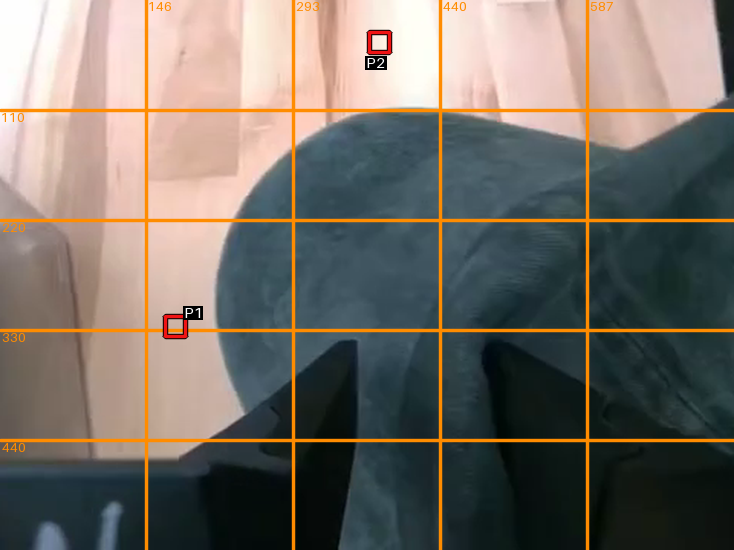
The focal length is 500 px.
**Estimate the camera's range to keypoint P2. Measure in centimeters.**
27.7 cm

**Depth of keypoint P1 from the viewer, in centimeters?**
22.0 cm

